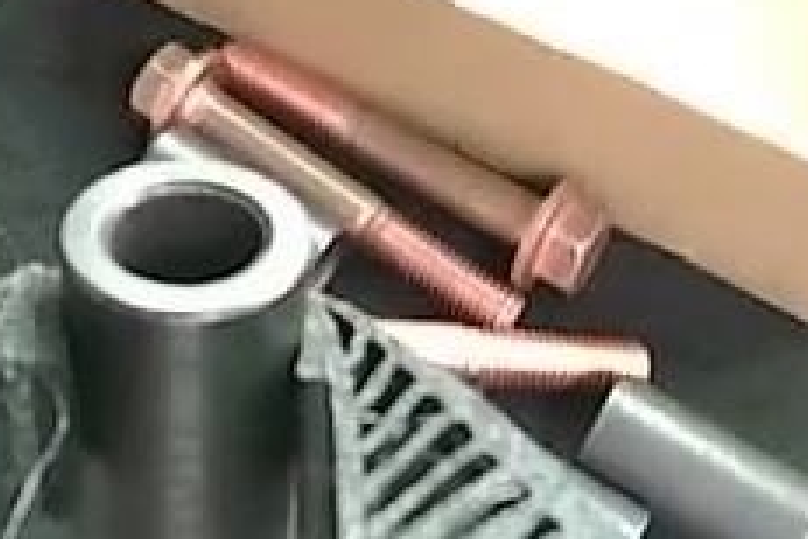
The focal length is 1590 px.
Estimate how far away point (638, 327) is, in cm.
26.1
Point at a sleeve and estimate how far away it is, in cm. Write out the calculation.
Location: (704, 477)
Edge pixels: (674, 530), (729, 433)
Apparent span = sqrt((729 - 674)^2 + (530 - 433)^2) = 112 px
True span ≈ 1.6 cm
Distance = focal length * true span / apparent span = 1590 * 1.6 / 112 = 22.7 cm
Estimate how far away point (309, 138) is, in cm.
28.3
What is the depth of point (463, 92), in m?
0.27
